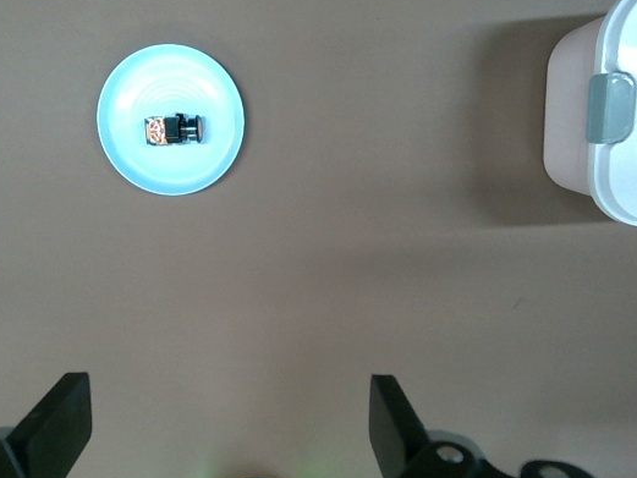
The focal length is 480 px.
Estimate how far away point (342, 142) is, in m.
0.605
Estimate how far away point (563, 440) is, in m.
0.680
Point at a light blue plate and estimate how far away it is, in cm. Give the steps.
Position in the image: (163, 81)
Opposite edges: (171, 44), (171, 194)
Apparent span = 194 - 44 = 150 px
True span: about 18.5 cm
Distance = focal length * true span / apparent span = 480 * 18.5 / 150 = 59.2 cm
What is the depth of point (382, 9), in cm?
57.1
